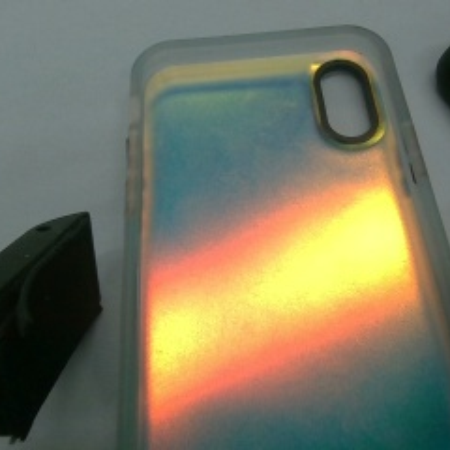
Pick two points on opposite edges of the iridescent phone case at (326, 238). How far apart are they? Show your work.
Physical size ≈ 8.1 cm
Opposite edges: (126, 238), (445, 238)
Size in the image = 445 - 126 = 319 px
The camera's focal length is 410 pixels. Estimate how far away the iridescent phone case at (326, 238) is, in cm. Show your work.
Distance = focal length × physical size / size in the image = 410 × 8.1 / 319 = 10.4 cm
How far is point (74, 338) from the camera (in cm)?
7.7
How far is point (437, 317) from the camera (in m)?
0.10
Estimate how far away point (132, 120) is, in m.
0.12
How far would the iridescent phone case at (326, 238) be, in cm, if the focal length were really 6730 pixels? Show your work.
Distance = focal length × physical size / size in the image = 6730 × 8.1 / 319 = 170.9 cm
